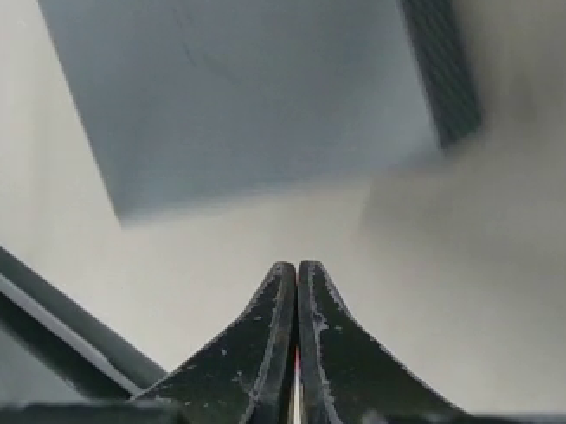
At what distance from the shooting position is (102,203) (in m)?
0.231

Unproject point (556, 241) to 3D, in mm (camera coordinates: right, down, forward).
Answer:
(60, 6, 146)

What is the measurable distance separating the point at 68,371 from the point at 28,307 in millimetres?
32

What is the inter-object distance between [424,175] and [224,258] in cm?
7.4

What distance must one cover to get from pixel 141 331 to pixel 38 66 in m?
0.097

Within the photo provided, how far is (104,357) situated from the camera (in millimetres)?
262

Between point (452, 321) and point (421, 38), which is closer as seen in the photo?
point (421, 38)

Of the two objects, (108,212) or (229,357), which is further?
(108,212)

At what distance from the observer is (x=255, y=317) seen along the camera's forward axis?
109mm

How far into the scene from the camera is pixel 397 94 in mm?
129

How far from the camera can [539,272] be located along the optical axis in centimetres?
15.1

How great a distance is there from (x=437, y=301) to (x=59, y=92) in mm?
139

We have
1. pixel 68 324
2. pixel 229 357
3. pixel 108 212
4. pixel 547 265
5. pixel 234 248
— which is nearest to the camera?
pixel 229 357

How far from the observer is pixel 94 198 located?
0.233 m

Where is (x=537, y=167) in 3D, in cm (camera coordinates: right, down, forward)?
(5.5, -1.0, 14.3)

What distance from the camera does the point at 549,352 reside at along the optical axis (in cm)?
15.6

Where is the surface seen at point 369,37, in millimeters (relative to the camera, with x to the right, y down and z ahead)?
(17, -33, 128)

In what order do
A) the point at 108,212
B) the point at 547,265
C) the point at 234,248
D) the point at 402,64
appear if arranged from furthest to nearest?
the point at 108,212, the point at 234,248, the point at 547,265, the point at 402,64

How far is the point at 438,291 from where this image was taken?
0.168m

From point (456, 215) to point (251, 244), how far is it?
0.065 metres

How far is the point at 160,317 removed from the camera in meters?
0.234

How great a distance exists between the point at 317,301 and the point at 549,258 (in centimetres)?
6.2

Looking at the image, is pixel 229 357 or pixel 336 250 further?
pixel 336 250
